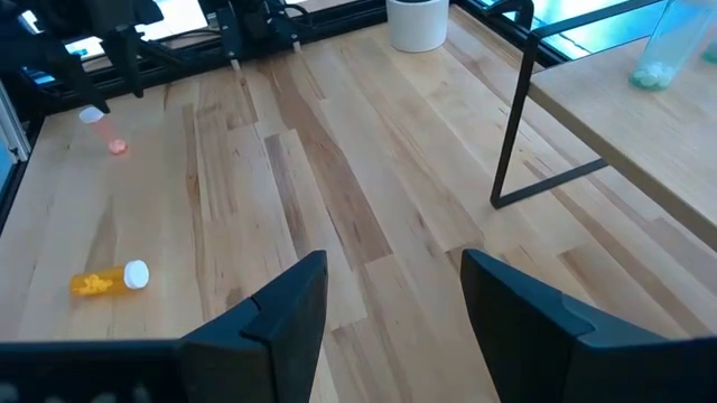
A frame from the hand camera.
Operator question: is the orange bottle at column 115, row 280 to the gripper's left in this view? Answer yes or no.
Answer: Yes.
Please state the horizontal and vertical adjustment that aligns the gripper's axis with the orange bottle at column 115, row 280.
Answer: Left 25.0 centimetres, down 13.5 centimetres.
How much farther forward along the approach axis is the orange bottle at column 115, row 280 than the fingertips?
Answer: About 20.0 centimetres.
